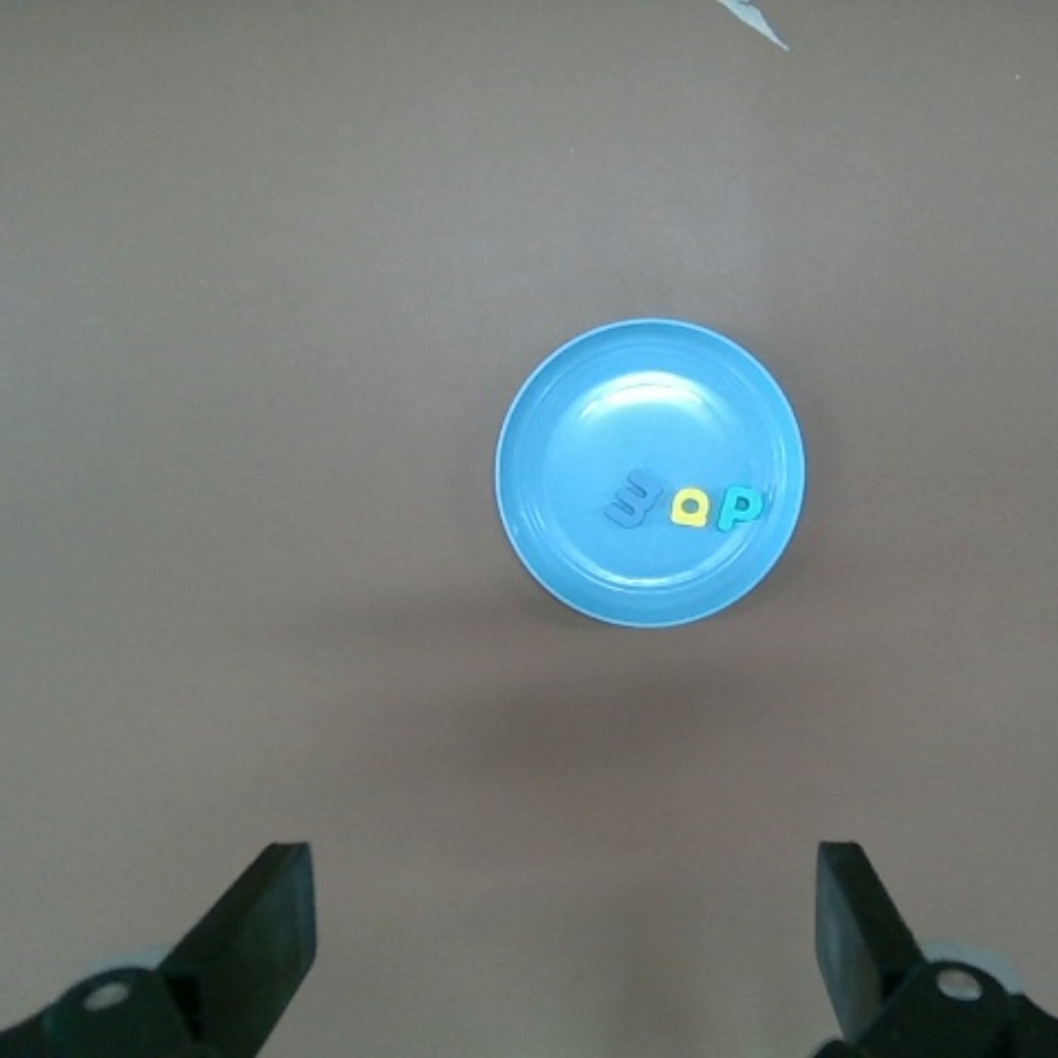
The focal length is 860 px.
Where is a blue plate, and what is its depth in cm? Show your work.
Position in the image: (651, 457)
Endpoints: (650, 320), (650, 627)
Size in the image = 627 - 320 = 307 px
Physical size: about 19.6 cm
Depth = focal length * physical size / size in the image = 860 * 19.6 / 307 = 54.9 cm
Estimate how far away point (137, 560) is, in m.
0.567
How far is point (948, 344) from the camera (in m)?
0.560
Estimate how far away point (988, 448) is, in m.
0.572
